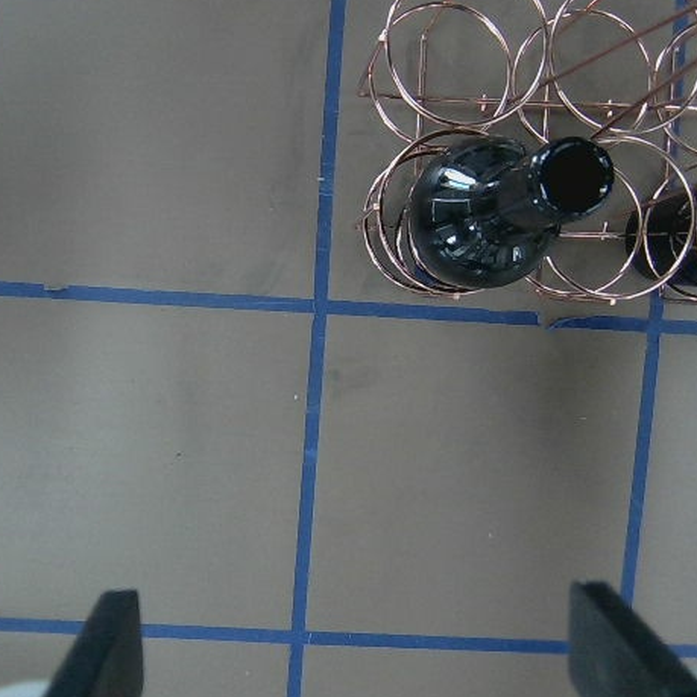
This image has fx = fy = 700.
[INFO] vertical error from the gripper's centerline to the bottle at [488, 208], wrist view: 101 millimetres up
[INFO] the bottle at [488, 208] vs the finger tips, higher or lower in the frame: higher
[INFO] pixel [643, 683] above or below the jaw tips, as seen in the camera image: below
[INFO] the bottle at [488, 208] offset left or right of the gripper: 67 millimetres right
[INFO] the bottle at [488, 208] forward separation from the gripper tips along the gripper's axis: 142 millimetres
